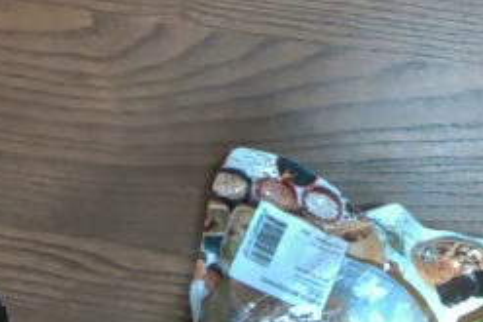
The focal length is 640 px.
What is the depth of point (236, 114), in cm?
34.7
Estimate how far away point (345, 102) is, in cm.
34.8
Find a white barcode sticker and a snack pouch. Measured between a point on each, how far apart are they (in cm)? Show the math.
White barcode sticker: pixel (287, 262), depth ≈ 30.5 cm
Snack pouch: pixel (343, 293), depth ≈ 30.3 cm
Offset in the image plane ≈ 3.1 cm
Depth offset = 30.5 - 30.3 = 0.2 cm
Straight-line distance = √(offset in the image plane² + depth offset²) = √(3.1² + 0.2²) = 3.1 cm
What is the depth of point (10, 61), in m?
0.348
